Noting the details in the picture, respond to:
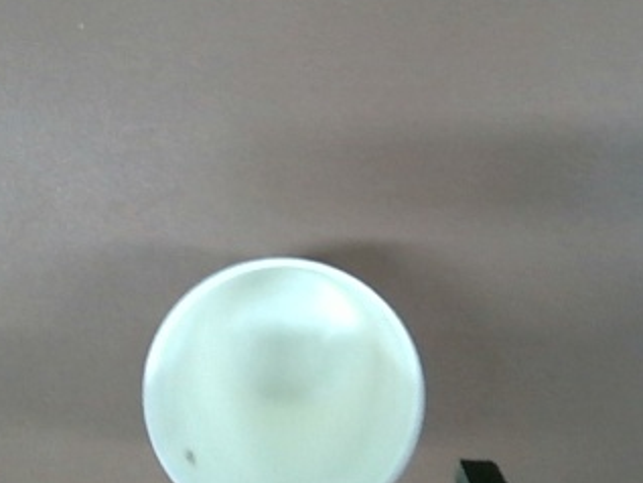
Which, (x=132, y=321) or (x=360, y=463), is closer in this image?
(x=360, y=463)

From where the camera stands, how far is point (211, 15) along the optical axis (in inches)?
11.47

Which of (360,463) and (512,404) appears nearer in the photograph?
(360,463)

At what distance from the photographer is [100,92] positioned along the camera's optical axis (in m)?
0.293

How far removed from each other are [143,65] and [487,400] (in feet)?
0.599

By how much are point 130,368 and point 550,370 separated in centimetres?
16.0

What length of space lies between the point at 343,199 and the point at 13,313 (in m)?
0.135

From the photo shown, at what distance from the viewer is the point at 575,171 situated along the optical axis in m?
0.299

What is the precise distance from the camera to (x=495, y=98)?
0.973ft

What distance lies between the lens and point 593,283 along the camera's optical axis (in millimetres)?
303

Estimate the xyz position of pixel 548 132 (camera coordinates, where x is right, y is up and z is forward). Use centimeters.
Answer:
(8.5, 4.1, 29.8)

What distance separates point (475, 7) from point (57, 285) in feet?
0.625

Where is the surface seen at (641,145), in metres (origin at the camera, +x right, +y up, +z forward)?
(0.119, 0.036, 0.299)

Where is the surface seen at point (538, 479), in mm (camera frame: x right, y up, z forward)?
(82, -90, 309)

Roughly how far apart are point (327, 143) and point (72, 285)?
0.112 meters

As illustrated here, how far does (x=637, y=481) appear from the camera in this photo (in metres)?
0.310

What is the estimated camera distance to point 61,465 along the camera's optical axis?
0.305 m

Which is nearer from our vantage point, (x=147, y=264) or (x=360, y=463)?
(x=360, y=463)

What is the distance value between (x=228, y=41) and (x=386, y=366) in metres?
0.136

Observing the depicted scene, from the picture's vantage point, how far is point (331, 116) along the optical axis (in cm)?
29.6

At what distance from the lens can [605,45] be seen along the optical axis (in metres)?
0.296
